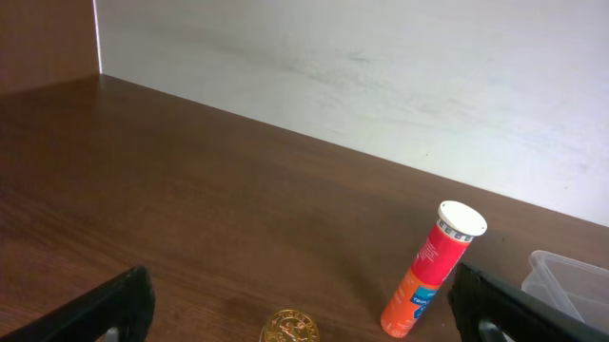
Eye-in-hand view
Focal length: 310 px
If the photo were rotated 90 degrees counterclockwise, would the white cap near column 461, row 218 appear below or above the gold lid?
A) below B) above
B) above
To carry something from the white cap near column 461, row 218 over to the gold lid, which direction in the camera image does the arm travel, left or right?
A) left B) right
A) left
